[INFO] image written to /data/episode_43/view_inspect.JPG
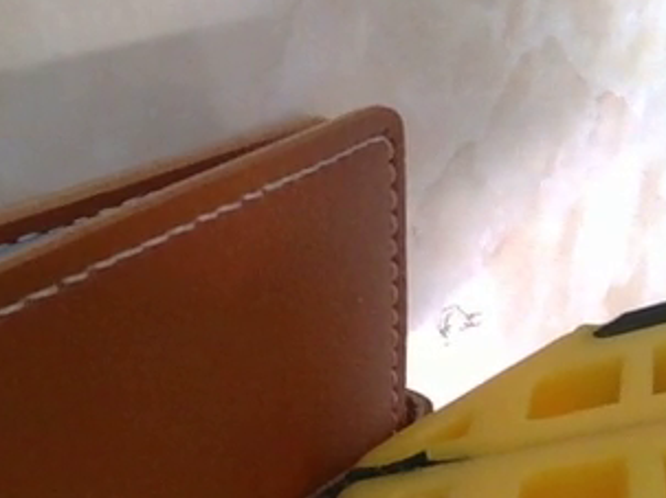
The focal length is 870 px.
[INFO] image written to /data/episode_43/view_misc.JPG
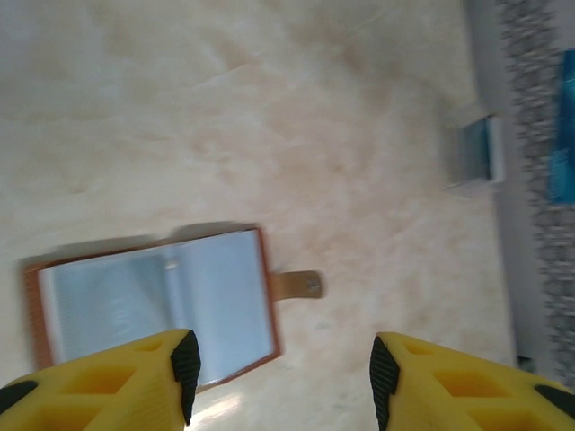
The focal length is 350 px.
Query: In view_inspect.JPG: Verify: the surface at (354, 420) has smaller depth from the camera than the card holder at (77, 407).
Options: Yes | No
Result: No
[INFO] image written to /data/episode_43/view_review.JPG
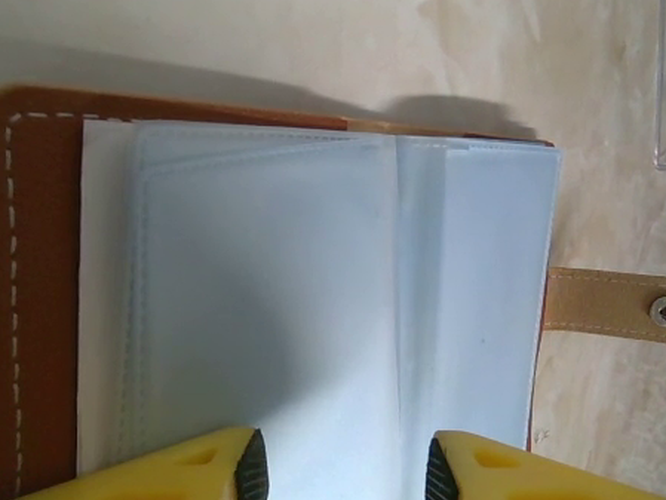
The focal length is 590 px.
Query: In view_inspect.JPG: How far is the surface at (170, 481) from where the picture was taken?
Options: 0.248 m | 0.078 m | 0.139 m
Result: 0.078 m
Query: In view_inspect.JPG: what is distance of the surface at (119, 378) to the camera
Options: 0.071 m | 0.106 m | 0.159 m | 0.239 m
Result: 0.071 m
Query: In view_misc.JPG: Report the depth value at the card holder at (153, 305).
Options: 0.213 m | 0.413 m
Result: 0.213 m
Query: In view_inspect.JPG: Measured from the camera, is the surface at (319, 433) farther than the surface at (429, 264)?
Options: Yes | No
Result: No
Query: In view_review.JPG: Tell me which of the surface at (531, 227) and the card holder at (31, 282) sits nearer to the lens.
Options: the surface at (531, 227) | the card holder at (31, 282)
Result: the card holder at (31, 282)
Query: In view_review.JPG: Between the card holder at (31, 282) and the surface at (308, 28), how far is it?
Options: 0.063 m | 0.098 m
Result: 0.063 m
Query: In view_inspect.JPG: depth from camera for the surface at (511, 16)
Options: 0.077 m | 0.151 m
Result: 0.151 m
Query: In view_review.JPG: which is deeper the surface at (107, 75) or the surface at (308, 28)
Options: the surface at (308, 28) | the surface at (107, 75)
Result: the surface at (308, 28)
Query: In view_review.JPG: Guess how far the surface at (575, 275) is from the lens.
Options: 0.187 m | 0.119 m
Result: 0.187 m
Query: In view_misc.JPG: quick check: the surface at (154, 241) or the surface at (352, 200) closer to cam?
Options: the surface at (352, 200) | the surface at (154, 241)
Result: the surface at (154, 241)
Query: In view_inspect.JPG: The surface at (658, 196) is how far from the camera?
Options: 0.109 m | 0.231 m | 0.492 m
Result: 0.231 m
